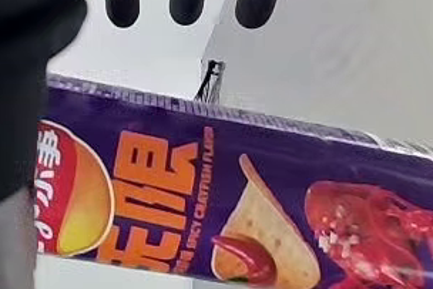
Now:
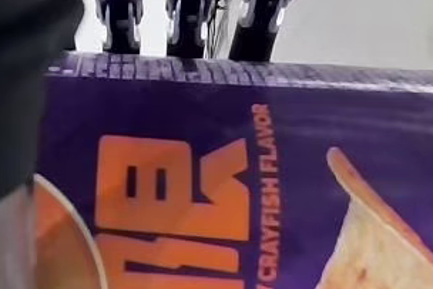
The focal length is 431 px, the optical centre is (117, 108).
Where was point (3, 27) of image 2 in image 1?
on the gripper
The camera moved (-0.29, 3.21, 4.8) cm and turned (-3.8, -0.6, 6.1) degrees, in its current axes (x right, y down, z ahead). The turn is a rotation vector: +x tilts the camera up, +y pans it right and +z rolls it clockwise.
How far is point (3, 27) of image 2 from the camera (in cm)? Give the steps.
Same point in image 1: it moves with the camera, so can't triangulate
Depth by eye ≈ 4.9 cm
